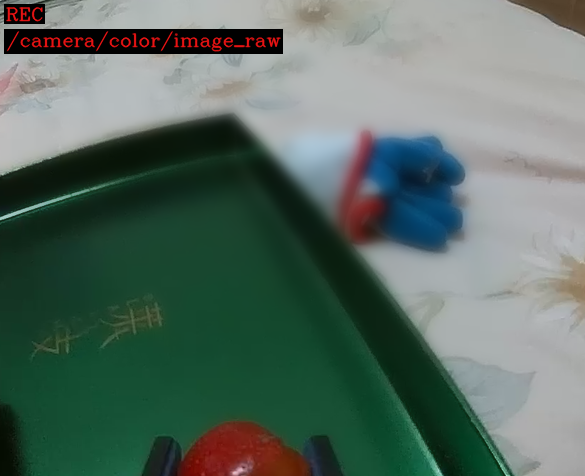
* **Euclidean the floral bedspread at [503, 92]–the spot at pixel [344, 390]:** 33 cm
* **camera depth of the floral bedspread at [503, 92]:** 35 cm
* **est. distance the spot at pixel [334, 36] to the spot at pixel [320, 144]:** 32 cm
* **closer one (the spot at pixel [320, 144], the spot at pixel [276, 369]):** the spot at pixel [276, 369]
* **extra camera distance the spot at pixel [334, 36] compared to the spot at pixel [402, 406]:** 35 cm
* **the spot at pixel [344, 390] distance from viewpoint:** 15 cm
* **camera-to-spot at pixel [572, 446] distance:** 13 cm
